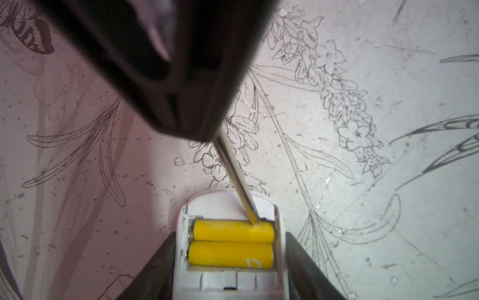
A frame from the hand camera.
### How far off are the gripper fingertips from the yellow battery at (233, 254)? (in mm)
12

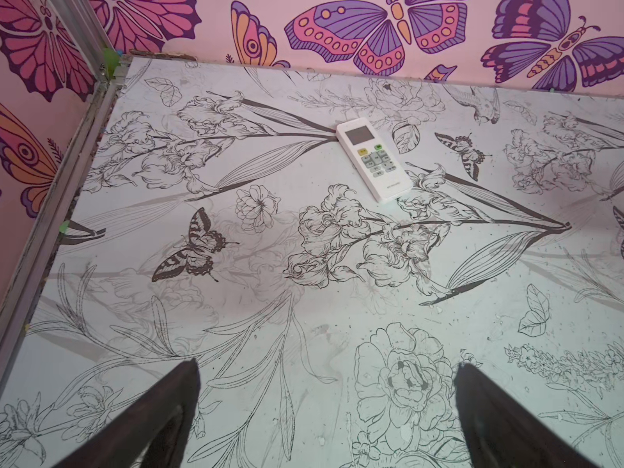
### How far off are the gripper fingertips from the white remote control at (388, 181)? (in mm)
293

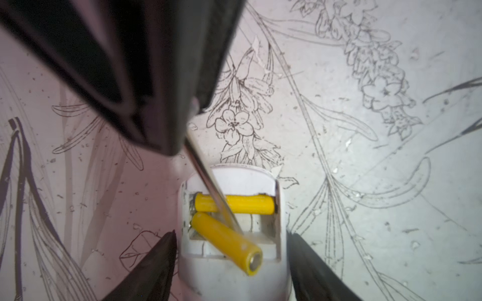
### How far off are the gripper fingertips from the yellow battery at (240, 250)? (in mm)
27

